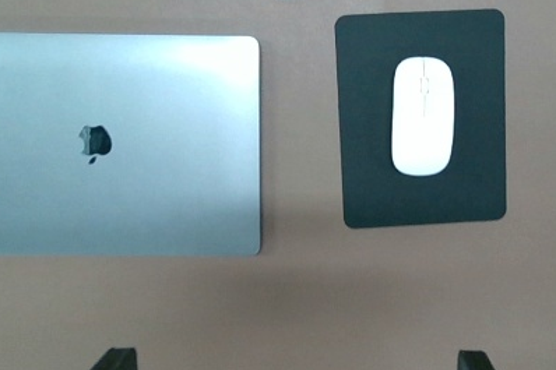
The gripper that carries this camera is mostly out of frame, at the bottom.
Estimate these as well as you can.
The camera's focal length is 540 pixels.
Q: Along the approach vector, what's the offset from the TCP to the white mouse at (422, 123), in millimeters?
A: About 370 mm along the axis.
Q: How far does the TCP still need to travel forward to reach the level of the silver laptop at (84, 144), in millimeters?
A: Approximately 351 mm.
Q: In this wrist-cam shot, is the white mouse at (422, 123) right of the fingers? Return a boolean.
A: True
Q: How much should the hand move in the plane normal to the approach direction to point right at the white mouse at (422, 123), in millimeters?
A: Go 97 mm right and 64 mm up.
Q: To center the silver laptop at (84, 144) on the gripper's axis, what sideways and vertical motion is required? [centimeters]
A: Shift 22.5 cm left and 4.5 cm up.
